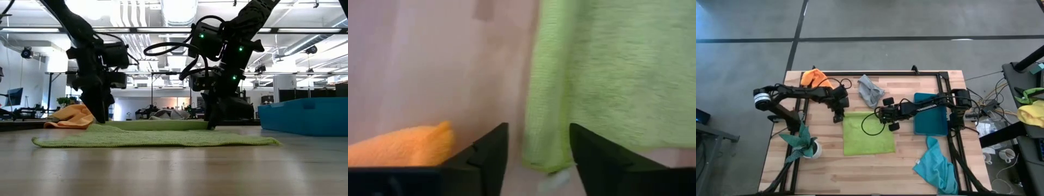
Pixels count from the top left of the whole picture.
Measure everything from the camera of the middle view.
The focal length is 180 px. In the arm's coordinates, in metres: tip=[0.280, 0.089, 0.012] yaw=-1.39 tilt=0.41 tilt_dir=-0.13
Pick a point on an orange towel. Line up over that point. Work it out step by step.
Orange towel: pixel (402, 144)
Going straight down, the gripper lands at: (539, 130)
Offset right in the image ≈ -0.073 m
Offset up in the image ≈ -0.005 m
Image right, in the arm's axes = (cos(yaw), sin(yaw)) = (cos(-1.39), sin(-1.39)) = (0.180, -0.984)
Image up, in the arm's axes = (-sin(yaw), cos(yaw)) = (0.984, 0.180)
Move = offset right × image right + offset up × image up = -0.073 × (0.180, -0.984) + (-0.005) × (0.984, 0.180) = (-0.018, 0.071) m
Goal = tip + move = (0.280, 0.089) + (-0.018, 0.071) = (0.262, 0.160) m
Length of the move = √((-0.018)² + 0.071²) = 0.073 m
Lined up to begin with (within 0.02 m)? 0.073 ≥ 0.02, so no
